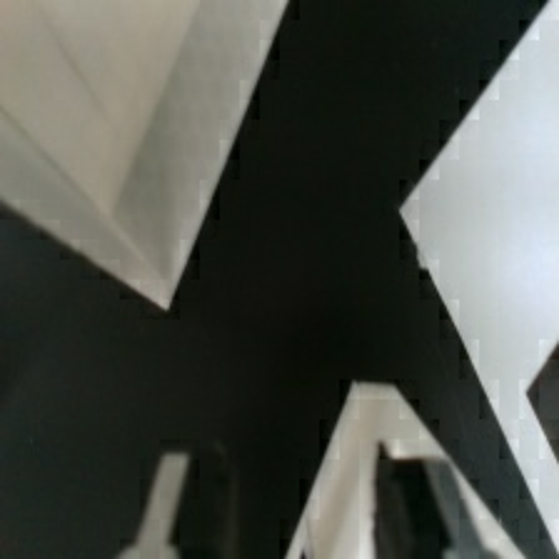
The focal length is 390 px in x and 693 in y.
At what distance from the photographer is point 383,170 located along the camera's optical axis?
0.454 feet

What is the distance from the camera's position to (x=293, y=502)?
0.128 m

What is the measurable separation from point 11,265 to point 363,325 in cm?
11.8

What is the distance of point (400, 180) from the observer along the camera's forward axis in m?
0.138

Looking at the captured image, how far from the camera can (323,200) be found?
13.7cm

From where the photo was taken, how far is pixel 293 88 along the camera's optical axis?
140 mm

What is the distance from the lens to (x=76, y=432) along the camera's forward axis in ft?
0.418

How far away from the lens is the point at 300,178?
137 millimetres

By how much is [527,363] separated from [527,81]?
57 mm

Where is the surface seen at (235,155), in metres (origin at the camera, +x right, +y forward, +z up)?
(-0.017, 0.137, 0.023)

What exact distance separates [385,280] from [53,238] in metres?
0.112

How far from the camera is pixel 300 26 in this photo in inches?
5.58

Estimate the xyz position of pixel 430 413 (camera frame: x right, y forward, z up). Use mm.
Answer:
(49, 132, -26)

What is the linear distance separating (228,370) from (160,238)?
0.110 feet

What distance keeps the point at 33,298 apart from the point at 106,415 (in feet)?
0.108

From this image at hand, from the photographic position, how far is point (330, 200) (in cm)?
13.7

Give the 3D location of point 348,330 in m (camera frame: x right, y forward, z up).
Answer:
(0.022, 0.133, -0.011)

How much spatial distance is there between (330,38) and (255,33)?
0.088 ft
